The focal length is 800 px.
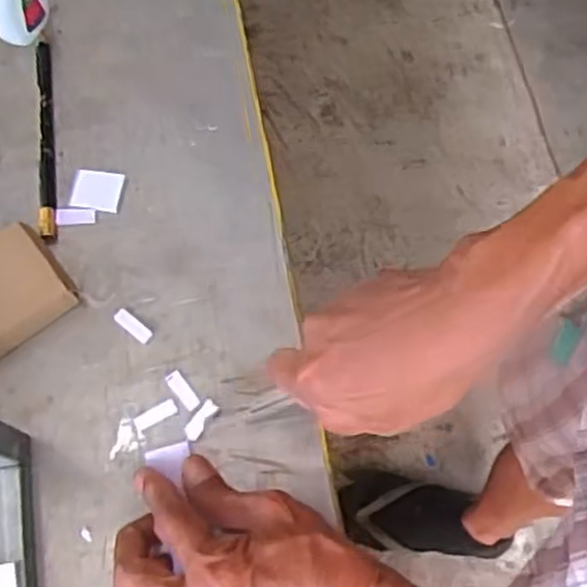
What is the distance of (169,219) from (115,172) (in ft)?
0.160

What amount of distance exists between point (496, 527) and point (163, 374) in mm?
700

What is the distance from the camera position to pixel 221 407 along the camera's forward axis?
0.477 m

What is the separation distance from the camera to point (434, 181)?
1351mm

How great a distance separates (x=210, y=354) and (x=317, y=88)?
3.301 ft

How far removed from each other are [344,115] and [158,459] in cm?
102.1

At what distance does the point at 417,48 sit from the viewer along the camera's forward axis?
144.2 centimetres

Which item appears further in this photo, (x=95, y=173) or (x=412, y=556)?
(x=412, y=556)

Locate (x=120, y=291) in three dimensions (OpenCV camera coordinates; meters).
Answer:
(-0.108, -0.001, 0.501)

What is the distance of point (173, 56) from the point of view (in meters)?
0.556

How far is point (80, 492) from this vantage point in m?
0.462

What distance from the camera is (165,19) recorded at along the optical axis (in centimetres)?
56.5

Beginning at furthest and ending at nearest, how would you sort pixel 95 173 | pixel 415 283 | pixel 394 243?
pixel 394 243 → pixel 95 173 → pixel 415 283

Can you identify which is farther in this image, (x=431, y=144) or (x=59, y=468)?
(x=431, y=144)

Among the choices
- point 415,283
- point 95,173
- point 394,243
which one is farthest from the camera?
point 394,243

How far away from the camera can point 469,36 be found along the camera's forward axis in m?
1.453

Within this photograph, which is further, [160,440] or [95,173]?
[95,173]

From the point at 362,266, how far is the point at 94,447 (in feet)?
2.881

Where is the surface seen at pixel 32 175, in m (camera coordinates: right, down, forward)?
(-0.172, -0.078, 0.522)

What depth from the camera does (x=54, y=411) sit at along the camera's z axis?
476 mm

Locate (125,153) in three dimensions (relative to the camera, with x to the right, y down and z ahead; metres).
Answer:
(-0.112, -0.093, 0.531)

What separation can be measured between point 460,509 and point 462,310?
84.2 centimetres

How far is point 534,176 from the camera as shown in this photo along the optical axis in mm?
1370
